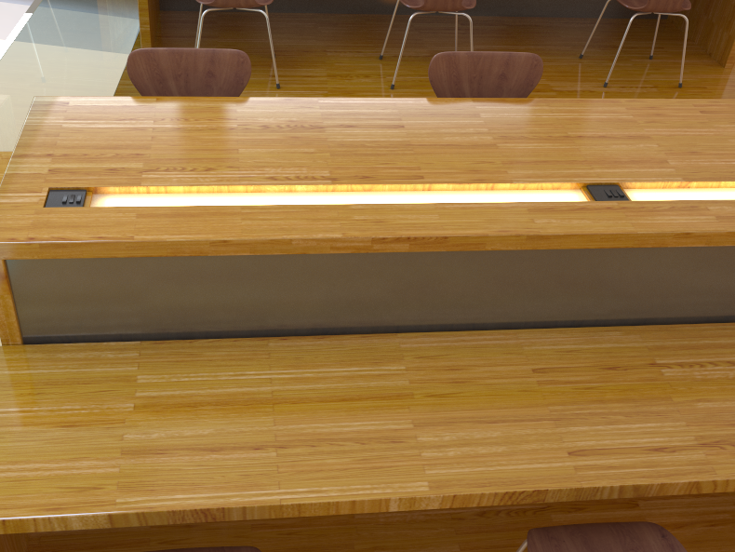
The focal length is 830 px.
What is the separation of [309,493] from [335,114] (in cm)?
119

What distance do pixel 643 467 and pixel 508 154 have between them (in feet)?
3.07

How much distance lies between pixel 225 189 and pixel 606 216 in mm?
986

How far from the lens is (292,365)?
6.78ft

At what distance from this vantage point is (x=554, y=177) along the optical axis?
7.53 ft

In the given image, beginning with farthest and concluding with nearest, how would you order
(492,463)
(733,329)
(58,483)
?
(733,329) → (492,463) → (58,483)

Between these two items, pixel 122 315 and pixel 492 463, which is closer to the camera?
pixel 492 463

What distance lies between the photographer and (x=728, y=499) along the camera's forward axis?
2.63m

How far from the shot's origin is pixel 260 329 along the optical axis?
2.14 meters

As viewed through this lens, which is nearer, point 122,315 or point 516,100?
point 122,315

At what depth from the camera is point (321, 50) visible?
4374 mm

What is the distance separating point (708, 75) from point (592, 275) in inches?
112

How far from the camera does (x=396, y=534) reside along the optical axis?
2.41m

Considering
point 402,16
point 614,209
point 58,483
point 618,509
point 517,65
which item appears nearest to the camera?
point 58,483

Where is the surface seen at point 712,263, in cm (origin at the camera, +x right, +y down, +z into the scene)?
(91, -3, 223)

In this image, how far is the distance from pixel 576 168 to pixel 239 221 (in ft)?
3.21

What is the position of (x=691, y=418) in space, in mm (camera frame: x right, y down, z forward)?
(786, 345, 2049)

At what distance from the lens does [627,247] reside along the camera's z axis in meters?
2.13

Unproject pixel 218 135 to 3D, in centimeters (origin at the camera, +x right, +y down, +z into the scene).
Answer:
(-43, -40, 233)

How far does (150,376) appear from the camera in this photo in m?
1.99

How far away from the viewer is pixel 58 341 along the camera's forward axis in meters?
2.06

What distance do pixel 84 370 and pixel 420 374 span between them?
2.72 ft

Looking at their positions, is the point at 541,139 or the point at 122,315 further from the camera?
the point at 541,139
